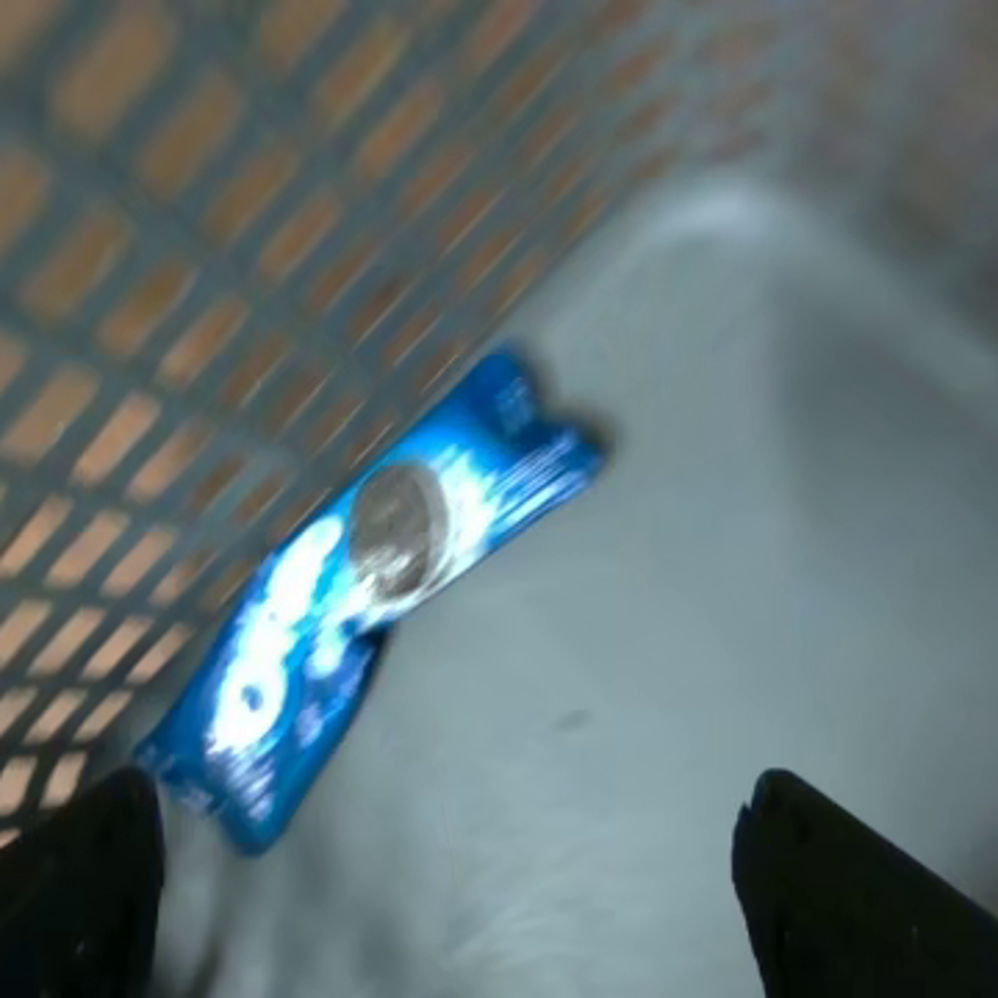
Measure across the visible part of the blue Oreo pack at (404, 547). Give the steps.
Actual size ~ 19.2 cm
Edges: (183, 799), (535, 399)
Apparent size = sqrt((535 - 183)**2 + (799 - 399)**2) = 533 px
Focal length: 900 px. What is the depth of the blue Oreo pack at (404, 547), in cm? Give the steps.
Depth = focal length * actual size / apparent size = 900 * 19.2 / 533 = 32.4 cm
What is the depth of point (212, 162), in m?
0.188
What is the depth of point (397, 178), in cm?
22.5
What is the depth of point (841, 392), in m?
0.278
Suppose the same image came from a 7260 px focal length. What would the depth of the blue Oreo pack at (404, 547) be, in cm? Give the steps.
Depth = focal length * actual size / apparent size = 7260 * 19.2 / 533 = 261.5 cm
